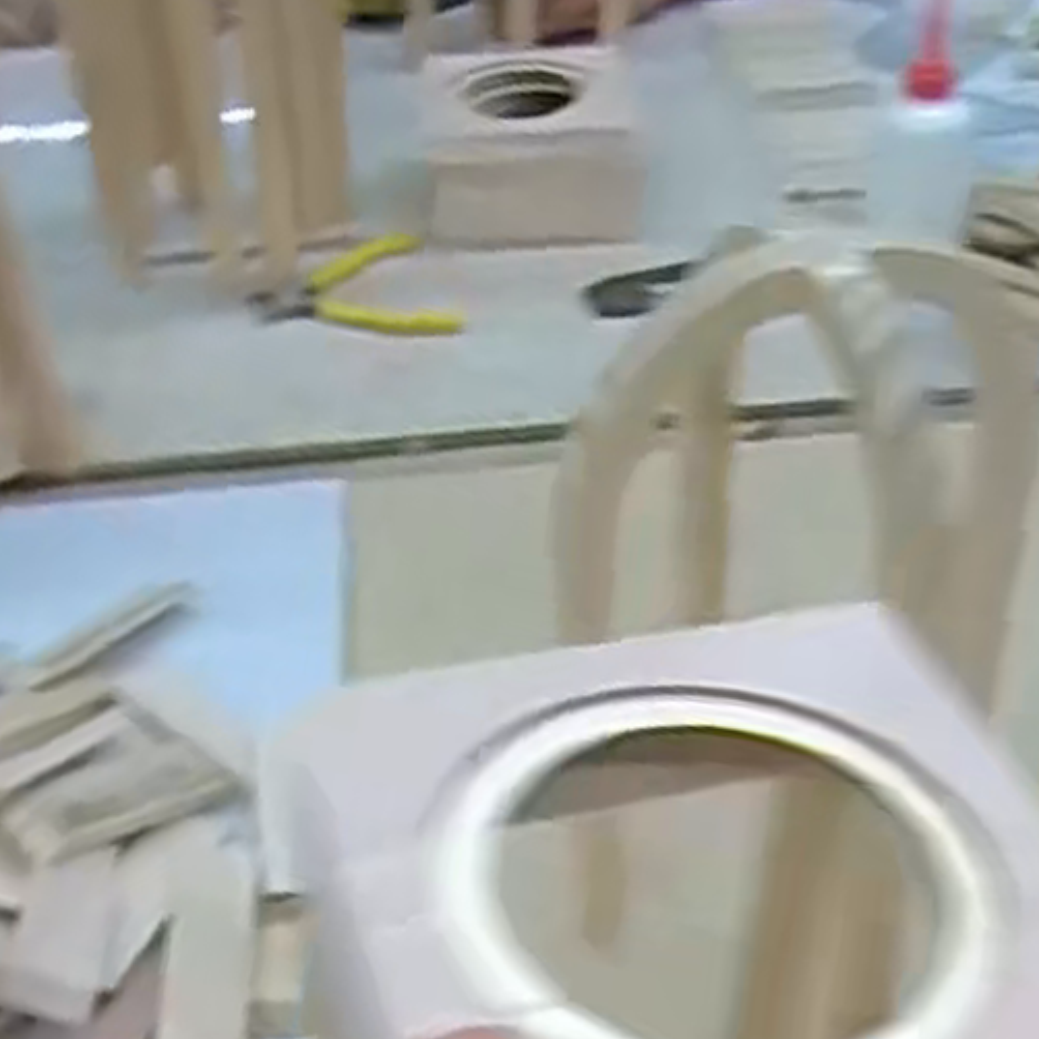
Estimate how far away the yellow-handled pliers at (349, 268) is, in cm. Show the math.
Edges: (262, 316), (464, 317)
Actual span across the view ≈ 12.1 cm
Span in pixels = √((464 - 262)² + (317 - 316)²) = 202 px
Focal length ≈ 1630 px
Distance = focal length · actual span / span in pixels = 1630 · 12.1 / 202 = 97.6 cm
